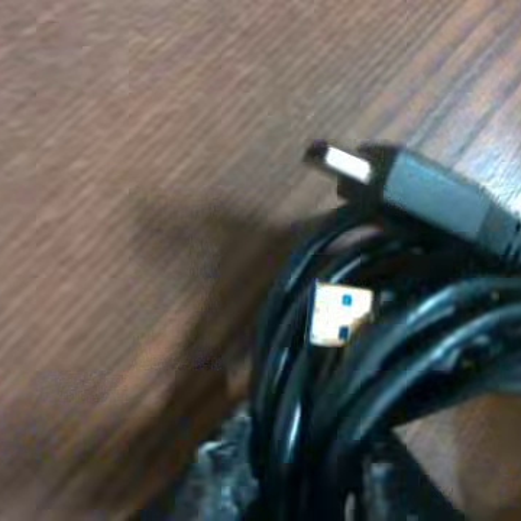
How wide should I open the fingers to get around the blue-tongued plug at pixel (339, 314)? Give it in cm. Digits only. 1.0
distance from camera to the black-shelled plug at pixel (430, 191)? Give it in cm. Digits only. 8.5
